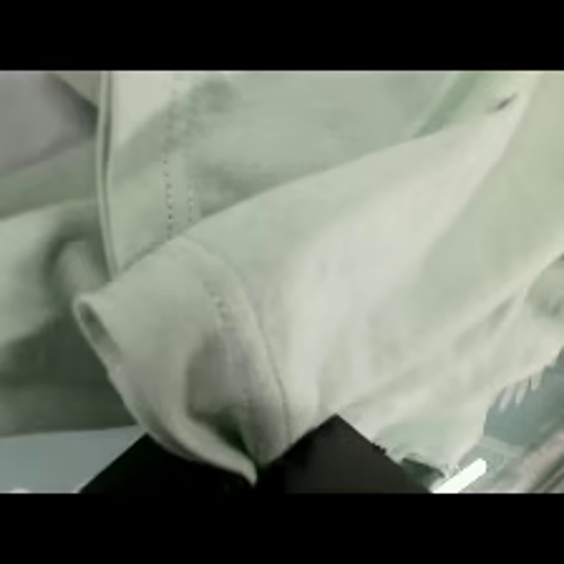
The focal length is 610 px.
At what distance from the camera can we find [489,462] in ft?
1.24

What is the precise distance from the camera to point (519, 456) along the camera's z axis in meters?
0.41

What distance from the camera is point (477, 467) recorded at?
0.37 metres

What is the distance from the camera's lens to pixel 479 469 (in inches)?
14.57

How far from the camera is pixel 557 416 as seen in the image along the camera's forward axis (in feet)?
1.43

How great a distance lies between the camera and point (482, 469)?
37.2 centimetres
